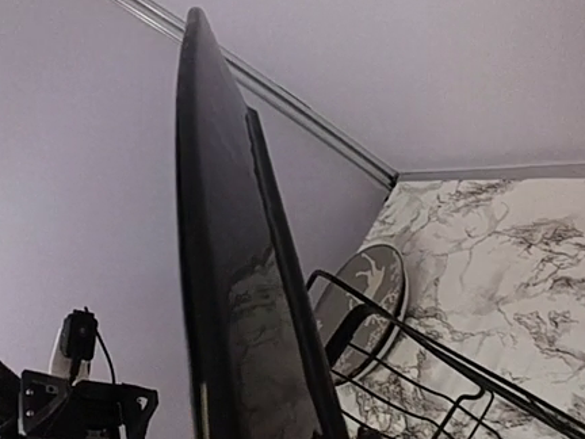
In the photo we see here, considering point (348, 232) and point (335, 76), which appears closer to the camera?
point (335, 76)

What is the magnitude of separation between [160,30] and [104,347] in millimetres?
564

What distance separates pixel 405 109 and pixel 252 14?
9.61 inches

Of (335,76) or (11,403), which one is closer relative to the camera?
(11,403)

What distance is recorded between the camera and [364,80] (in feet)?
1.96

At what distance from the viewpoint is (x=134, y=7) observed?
73.7 centimetres

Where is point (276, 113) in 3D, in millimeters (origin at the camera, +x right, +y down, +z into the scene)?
(-28, -189, 819)

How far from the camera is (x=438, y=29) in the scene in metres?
0.40

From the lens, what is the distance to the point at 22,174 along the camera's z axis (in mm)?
707

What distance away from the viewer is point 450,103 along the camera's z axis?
1.687 ft

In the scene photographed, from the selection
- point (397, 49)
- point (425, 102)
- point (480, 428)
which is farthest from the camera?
point (425, 102)

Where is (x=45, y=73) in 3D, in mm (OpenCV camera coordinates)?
(-429, -251, 707)

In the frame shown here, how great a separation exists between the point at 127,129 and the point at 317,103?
1.068 feet

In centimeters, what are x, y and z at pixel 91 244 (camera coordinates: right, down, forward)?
(-34.3, 4.2, 74.7)

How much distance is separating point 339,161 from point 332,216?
10.1 centimetres

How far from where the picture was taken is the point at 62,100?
720mm

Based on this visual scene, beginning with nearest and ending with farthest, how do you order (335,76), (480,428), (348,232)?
(480,428)
(335,76)
(348,232)

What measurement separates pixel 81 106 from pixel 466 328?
2.232ft

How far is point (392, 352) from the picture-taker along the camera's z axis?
54.3 centimetres

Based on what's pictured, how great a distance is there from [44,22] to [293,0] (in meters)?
0.49

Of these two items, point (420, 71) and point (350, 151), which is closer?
point (420, 71)

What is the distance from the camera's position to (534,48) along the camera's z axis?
0.34 metres

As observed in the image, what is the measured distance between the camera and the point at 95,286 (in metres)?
0.75
